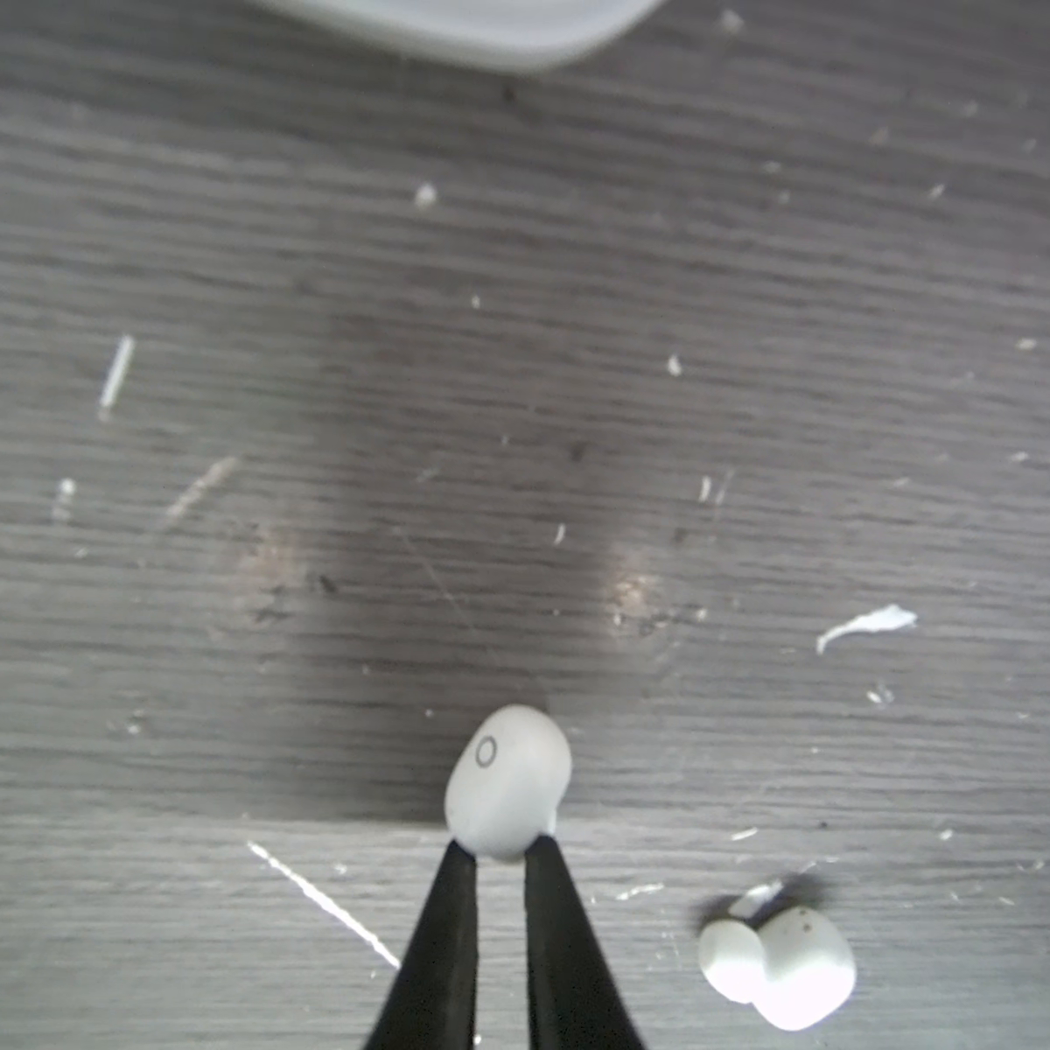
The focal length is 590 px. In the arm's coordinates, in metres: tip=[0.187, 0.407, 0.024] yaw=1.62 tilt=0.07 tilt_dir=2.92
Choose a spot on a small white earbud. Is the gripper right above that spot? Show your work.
Small white earbud: at (510, 778)
Where the gripper would land: (498, 867)
Gap right in the picture ≈ 0.002 m
Gap up in the picture ≈ 0.014 m
Picture right, in the arm's axes = (cos(yaw), sin(yaw)) = (cos(1.62), sin(1.62)) = (-0.049, 0.999)
Picture up, in the arm's axes = (-sin(yaw), cos(yaw)) = (-0.999, -0.049)
Move = gap right · picture right + gap up · picture up = 0.002 · (-0.049, 0.999) + 0.014 · (-0.999, -0.049) = (-0.014, 0.001) m
New position = tip + move = (0.187, 0.407) + (-0.014, 0.001) = (0.173, 0.408) m
Length of the move = √((-0.014)² + 0.001²) = 0.014 m
Lined up (within 0.02 m)? 0.014 < 0.02, so yes
